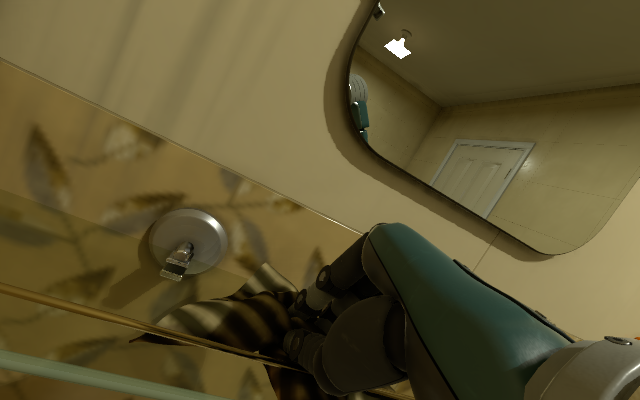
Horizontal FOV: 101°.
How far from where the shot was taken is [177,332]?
0.413 feet

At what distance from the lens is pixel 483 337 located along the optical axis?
0.07m

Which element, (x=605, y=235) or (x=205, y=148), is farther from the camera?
(x=605, y=235)

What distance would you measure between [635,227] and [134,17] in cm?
58.4

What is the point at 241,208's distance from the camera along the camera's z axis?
233 mm

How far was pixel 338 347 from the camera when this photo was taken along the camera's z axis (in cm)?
10.0

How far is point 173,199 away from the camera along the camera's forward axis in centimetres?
22.0

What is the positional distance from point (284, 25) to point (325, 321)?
0.727 ft

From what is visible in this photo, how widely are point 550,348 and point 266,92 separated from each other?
0.714 feet

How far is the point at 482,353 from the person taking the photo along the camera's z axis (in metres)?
0.06

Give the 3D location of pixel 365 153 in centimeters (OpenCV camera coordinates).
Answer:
(4.2, -4.3, 24.3)

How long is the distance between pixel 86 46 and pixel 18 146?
88 mm

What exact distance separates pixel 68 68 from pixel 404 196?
0.937 ft

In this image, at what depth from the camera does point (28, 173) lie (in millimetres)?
195

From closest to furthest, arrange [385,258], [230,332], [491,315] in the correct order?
[491,315], [385,258], [230,332]

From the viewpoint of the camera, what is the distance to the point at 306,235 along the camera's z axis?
25.2cm

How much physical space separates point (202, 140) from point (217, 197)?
4.8 centimetres

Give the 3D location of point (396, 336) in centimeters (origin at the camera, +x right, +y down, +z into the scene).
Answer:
(2.5, 4.4, 8.5)

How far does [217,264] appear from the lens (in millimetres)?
237

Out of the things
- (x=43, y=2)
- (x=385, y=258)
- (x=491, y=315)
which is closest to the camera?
(x=491, y=315)

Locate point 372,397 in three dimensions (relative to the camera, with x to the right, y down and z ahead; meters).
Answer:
(0.032, 0.122, 0.163)

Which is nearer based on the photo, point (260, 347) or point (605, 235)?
point (260, 347)

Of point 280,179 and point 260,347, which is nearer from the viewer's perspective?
point 260,347
